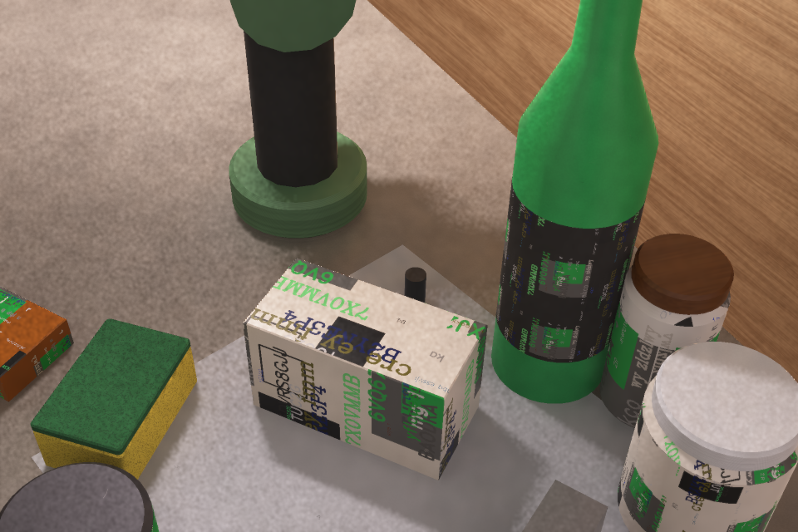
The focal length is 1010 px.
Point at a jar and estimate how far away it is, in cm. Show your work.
Location: (662, 314)
Edge pixels: (615, 319), (703, 341)
Size in pixels = sqrt((703 - 615)^2 + (341 - 319)^2) = 91 px
Physical size ≈ 5.2 cm
Depth = focal length * physical size / size in pixels = 1010 * 5.2 / 91 = 57.7 cm
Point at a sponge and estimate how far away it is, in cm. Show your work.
Location: (116, 398)
Edge pixels: (77, 462), (156, 331)
Size in pixels = sqrt((156 - 77)^2 + (462 - 331)^2) = 153 px
Physical size ≈ 9.3 cm
Depth = focal length * physical size / size in pixels = 1010 * 9.3 / 153 = 61.4 cm
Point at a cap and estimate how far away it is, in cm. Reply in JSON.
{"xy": [416, 283], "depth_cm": 69.3}
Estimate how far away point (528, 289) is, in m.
0.591
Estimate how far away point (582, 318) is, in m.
0.594
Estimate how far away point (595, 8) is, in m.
0.484
